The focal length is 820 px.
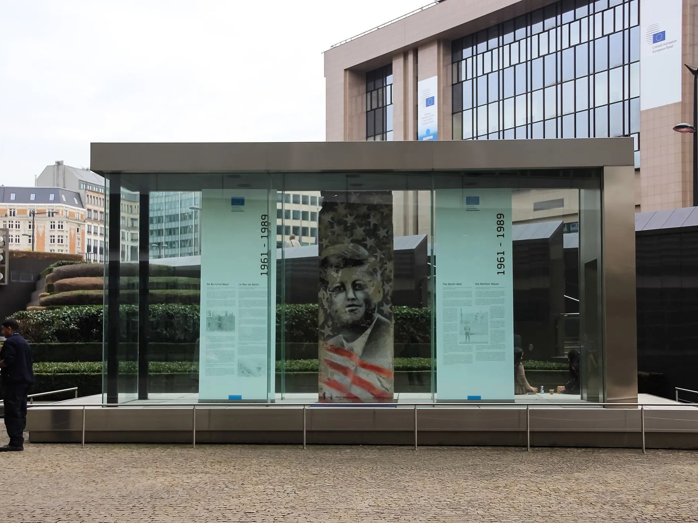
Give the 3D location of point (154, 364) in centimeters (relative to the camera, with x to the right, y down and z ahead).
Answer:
(-287, 152, 1208)

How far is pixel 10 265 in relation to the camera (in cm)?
4339

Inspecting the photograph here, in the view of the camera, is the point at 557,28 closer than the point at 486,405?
No

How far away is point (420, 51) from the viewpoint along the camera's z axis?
54.4m

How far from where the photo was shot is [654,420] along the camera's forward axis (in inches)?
426

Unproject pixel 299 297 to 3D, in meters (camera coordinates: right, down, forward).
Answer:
(-0.72, 0.52, 12.01)

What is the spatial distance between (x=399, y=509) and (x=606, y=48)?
131 ft

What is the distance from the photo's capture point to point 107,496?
25.7 ft

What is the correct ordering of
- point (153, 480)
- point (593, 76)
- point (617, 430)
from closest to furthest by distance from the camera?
1. point (153, 480)
2. point (617, 430)
3. point (593, 76)

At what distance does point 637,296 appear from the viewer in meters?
15.9

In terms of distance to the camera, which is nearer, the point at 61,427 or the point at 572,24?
the point at 61,427

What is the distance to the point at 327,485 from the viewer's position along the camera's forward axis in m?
8.36

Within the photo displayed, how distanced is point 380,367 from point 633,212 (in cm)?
428

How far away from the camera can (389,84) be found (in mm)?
57832

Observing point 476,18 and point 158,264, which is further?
point 476,18

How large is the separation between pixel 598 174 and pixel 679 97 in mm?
29909

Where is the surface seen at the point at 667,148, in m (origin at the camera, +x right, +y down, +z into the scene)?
(15.39, -5.48, 39.07)

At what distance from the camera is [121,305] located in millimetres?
11913

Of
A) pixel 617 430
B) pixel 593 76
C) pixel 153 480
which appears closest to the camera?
pixel 153 480

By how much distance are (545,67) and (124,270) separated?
128 feet

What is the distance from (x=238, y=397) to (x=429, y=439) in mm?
2818

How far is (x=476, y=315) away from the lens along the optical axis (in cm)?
1168

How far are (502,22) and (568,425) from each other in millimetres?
42482
